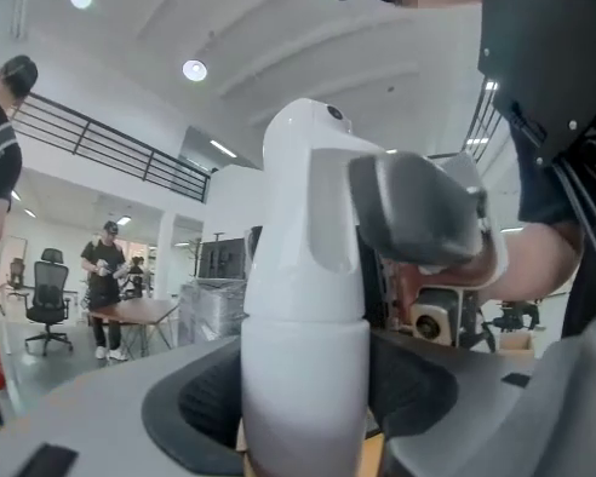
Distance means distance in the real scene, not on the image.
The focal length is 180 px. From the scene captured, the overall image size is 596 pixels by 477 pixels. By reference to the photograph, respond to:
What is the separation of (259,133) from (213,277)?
540.5cm

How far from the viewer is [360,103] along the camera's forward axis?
445.5 cm

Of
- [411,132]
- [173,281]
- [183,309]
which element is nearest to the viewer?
[183,309]

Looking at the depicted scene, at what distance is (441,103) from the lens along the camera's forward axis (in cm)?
353.8

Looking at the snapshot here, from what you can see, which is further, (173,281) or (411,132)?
(173,281)

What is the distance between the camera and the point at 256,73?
150.17 inches

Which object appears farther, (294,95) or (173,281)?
(173,281)

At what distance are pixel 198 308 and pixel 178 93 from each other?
17.895 feet

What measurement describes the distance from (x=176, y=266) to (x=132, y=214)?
408.7cm

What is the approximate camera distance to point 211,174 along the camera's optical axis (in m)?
4.557

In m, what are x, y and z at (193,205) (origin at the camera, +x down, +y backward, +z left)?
(-0.822, -4.093, 2.564)

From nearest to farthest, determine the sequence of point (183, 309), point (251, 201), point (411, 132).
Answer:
point (183, 309) → point (251, 201) → point (411, 132)

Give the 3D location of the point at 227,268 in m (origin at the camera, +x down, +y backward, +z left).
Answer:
(0.502, -2.961, 1.203)

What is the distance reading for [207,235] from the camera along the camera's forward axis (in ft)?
13.456

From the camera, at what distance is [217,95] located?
4.439 meters

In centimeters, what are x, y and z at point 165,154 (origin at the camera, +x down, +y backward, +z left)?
(-199.4, -354.9, 312.6)

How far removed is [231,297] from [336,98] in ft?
18.639

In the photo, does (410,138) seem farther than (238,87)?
Yes

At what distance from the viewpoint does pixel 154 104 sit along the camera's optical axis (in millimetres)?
3143

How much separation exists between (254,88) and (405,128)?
15.764 feet

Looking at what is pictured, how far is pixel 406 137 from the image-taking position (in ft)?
17.297

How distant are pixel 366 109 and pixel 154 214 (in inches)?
252.20

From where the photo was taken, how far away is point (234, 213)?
374.2 cm
